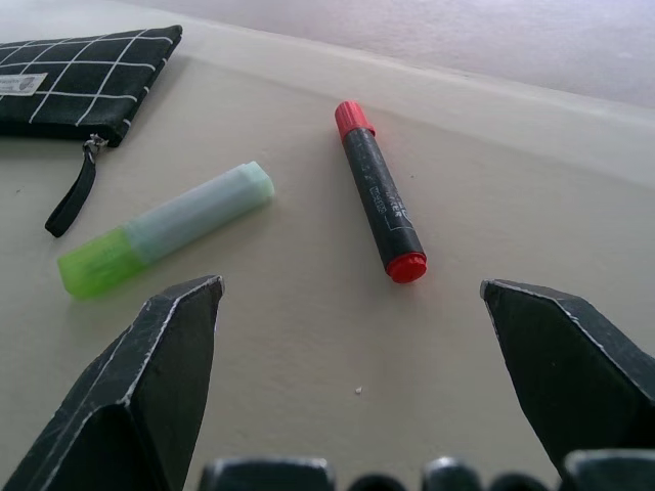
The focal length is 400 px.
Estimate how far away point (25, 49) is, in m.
0.320
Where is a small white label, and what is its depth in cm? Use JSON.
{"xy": [26, 84], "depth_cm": 28.4}
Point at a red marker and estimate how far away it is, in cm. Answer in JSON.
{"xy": [403, 258], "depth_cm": 16.2}
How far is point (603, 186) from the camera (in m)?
0.183
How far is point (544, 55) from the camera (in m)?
0.245
